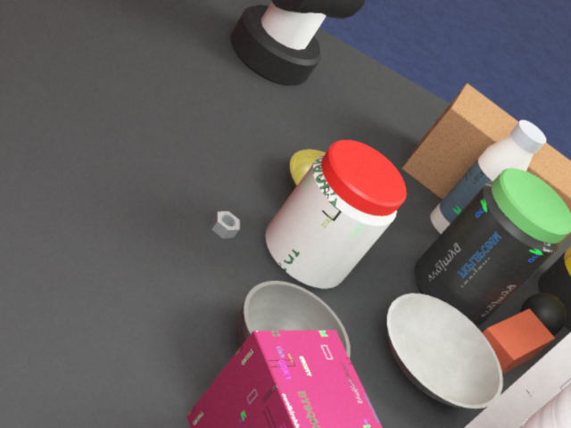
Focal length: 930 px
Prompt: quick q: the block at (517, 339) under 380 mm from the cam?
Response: Nope.

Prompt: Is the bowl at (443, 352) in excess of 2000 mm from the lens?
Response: Nope.

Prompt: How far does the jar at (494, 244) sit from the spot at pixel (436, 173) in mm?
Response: About 196 mm.

